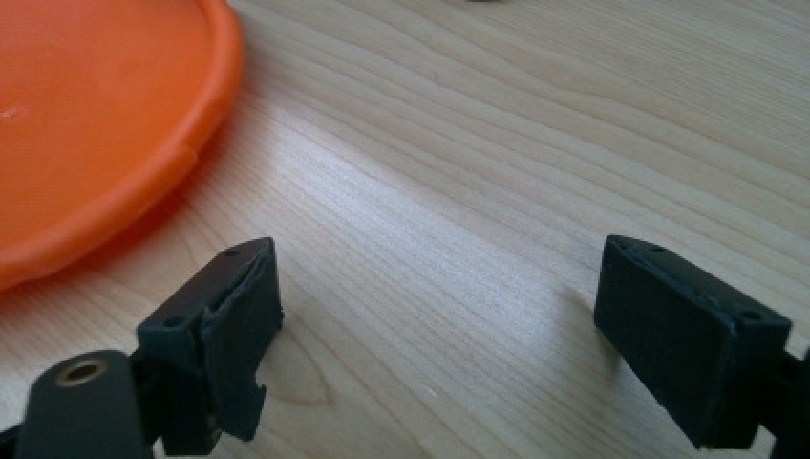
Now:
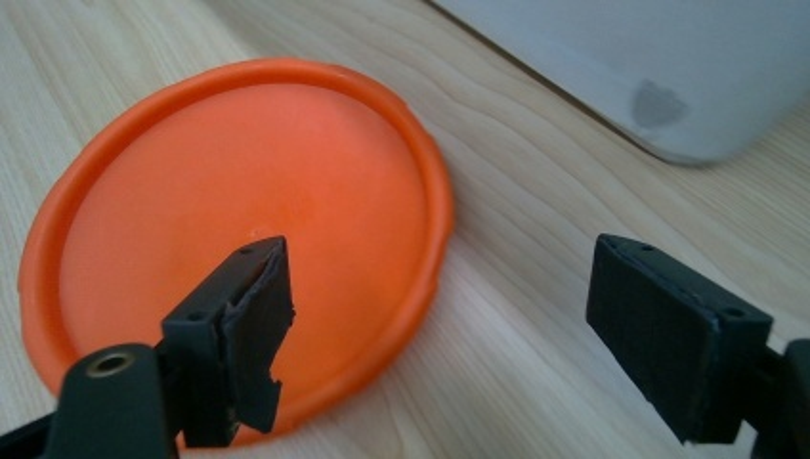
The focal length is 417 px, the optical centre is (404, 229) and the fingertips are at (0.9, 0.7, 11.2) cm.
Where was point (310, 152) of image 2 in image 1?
[96, 25]
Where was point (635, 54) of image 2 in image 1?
out of view
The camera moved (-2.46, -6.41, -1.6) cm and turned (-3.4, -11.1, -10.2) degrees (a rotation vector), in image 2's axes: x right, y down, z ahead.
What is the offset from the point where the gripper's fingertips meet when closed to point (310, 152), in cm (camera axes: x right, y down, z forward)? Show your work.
In image 1: (96, 25)
Lens distortion: small
With the camera's turn undone = (96, 25) rotated by (3.4, 11.1, 10.2) degrees = (237, -24)
Disparity in y = -24 − 152 = -176 px
Pixels from centre = -24 − 229 = -253 px
Depth = (focal length × move down − pixels from centre × move ahead) ÷ disparity = (417 × (-6.41) − (-253) × (-1.6)) ÷ (-176) = (-2672.97 − 404.8) ÷ (-176) = -3077.77 ÷ (-176) = 17.5 cm
Right of the camera = (x − centre x) × depth ÷ focal length = (310 − 404) × 17.5 ÷ 417 = -3.9 cm
Down from the camera = (y − centre y) × depth ÷ focal length = (152 − 229) × 17.5 ÷ 417 = -3.2 cm
Offset = (right, down, depth) − fingertips = (-3.9, -3.2, 17.5) − (0.9, 0.7, 11.2) = (-4.8, -3.9, 6.3) cm
If I closed now, would that point be between the fingertips? no
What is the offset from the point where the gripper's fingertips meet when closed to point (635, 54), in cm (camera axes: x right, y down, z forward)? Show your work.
In image 1: out of view, so can't triangulate
Estimated depth ≈ 14.0 cm
Right of the camera = (x − centre x) × depth ÷ focal length = (635 − 404) × 14.0 ÷ 417 = 7.8 cm
Down from the camera = (y − centre y) × depth ÷ focal length = (54 − 229) × 14.0 ÷ 417 = -5.9 cm
Offset = (right, down, depth) − fingertips = (7.8, -5.9, 14.0) − (0.9, 0.7, 11.2) = (6.9, -6.6, 2.8) cm
If I closed now, would that point be between the fingertips? no
